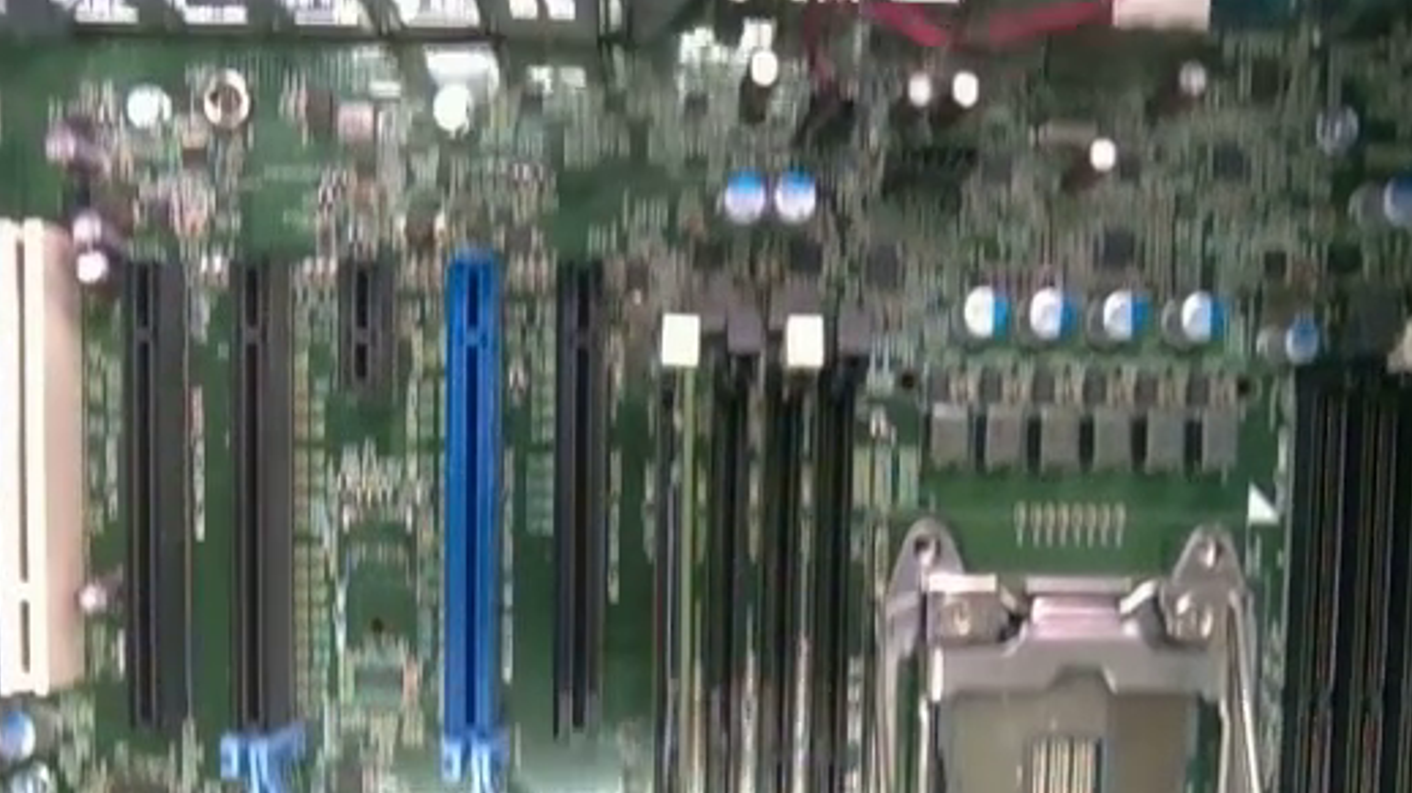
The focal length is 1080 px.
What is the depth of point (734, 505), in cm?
20.9
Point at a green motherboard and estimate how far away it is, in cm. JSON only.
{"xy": [396, 532], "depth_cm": 21.0}
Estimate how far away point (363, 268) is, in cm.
19.9
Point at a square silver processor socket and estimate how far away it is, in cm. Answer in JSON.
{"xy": [1064, 775], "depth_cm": 21.0}
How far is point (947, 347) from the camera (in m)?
0.209
